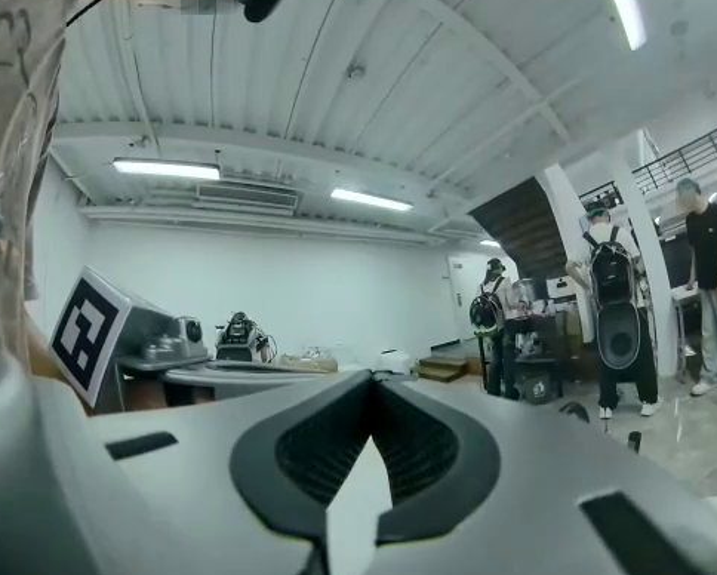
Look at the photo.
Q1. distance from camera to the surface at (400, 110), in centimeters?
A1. 163.9

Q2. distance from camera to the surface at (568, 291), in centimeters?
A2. 249.8

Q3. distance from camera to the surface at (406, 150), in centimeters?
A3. 218.7

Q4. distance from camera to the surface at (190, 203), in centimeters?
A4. 245.5

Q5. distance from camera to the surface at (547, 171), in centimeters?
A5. 224.9

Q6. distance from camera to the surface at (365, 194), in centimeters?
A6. 244.6

